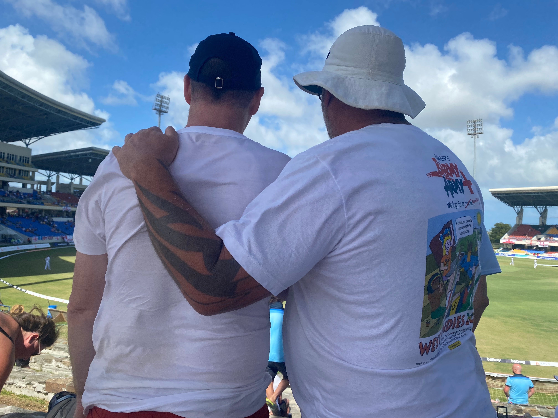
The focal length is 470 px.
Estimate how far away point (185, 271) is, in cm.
98.8
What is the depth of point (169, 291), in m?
1.084
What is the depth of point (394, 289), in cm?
99.3
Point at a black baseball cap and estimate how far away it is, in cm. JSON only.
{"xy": [233, 59], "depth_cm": 117.6}
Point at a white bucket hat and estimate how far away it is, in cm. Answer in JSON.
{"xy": [365, 72], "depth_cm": 113.4}
